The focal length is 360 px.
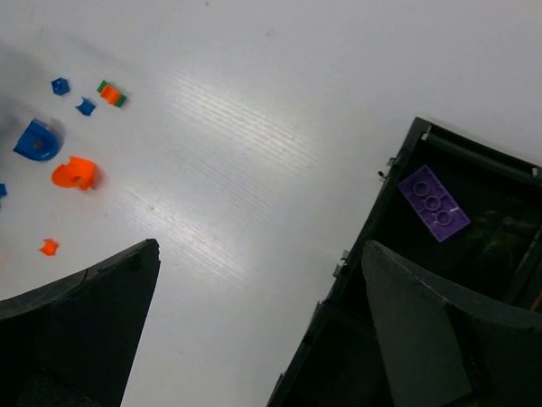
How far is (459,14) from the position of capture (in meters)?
0.330

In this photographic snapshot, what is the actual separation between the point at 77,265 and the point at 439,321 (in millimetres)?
455

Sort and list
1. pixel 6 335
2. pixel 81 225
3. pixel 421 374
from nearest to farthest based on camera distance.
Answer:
pixel 6 335 < pixel 421 374 < pixel 81 225

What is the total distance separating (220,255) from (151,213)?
0.097 m

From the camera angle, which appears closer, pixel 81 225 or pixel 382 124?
pixel 382 124

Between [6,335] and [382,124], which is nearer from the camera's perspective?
[6,335]

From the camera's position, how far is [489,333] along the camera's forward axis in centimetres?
6.1

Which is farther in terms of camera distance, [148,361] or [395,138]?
[148,361]

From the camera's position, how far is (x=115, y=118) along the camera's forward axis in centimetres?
42.0

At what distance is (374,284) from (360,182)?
23.5cm

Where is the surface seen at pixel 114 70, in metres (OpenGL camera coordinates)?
(-0.186, 0.157, -0.419)

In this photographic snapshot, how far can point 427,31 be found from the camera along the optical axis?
337 mm

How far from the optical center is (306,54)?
36.5 cm

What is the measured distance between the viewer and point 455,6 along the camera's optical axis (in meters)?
0.331

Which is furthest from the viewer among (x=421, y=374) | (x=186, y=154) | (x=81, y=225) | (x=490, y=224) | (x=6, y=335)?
(x=81, y=225)

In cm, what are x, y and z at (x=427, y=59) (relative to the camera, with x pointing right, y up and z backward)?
(15.0, 13.8, -33.8)

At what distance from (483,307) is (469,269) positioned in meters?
0.291

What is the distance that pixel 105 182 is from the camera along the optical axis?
425 millimetres

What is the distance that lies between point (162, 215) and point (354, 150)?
8.86 inches

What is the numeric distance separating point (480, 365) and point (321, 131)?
316 mm

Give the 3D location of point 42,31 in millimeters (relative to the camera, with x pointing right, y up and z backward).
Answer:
(-289, 217, -443)

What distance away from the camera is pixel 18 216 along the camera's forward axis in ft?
1.499

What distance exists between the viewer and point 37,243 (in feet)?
1.478
